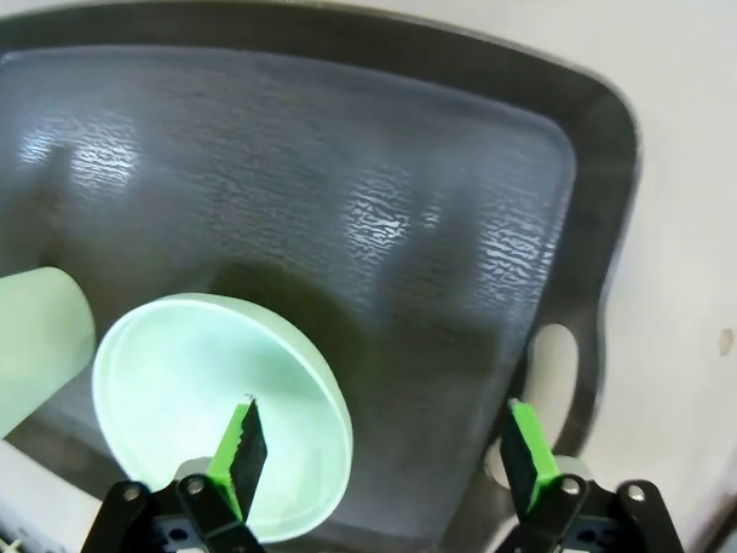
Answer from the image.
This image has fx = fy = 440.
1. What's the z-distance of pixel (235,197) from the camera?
Roughly 7.5in from the viewpoint.
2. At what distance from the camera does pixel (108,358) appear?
Roughly 6.2in.
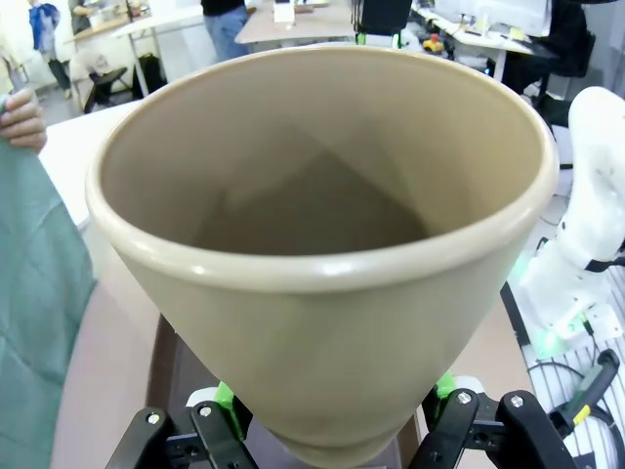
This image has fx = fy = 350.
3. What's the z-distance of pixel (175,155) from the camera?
Roughly 3.7in from the viewpoint.
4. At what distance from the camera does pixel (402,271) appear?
Roughly 1.9in.
